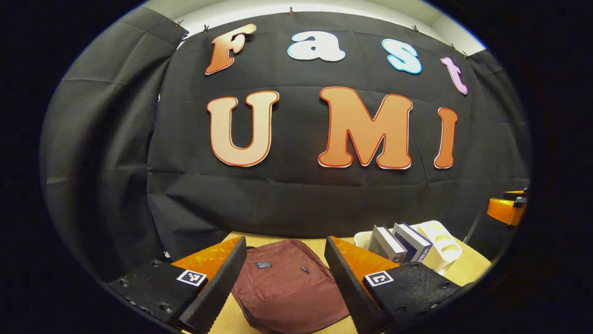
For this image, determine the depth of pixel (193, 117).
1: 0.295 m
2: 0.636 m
2
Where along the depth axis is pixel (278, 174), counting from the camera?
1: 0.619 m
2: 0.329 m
1
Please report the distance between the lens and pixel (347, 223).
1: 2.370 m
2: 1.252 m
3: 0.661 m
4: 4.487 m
3
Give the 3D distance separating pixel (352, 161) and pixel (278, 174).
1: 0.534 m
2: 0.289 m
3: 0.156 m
2
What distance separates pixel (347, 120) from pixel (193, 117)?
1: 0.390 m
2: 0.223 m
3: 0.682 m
3
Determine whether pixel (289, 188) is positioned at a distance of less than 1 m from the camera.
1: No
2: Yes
2
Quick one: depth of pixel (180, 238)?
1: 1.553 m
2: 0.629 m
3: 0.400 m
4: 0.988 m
2
